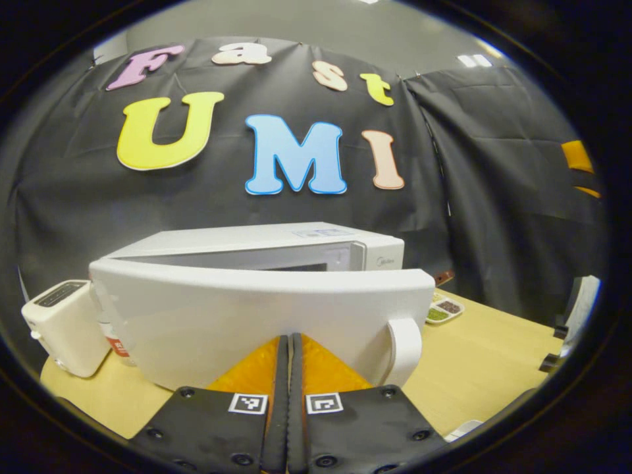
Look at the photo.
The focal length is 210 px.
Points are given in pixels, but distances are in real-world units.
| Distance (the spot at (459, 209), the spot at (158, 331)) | 120.1 centimeters. |
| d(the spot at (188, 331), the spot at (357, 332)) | 13.3 centimeters. |
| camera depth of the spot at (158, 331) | 12.1 centimeters. |
